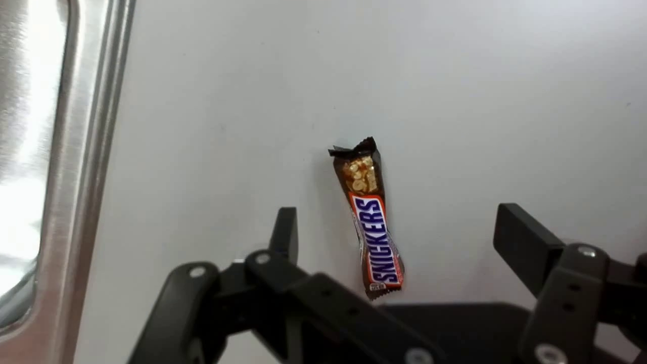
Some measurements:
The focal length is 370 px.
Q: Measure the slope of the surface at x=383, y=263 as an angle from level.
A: ~11 deg
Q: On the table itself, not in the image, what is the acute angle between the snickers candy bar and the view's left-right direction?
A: ~76 deg
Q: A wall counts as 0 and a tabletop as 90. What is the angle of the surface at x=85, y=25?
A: ~86 deg
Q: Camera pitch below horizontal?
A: ~70 deg
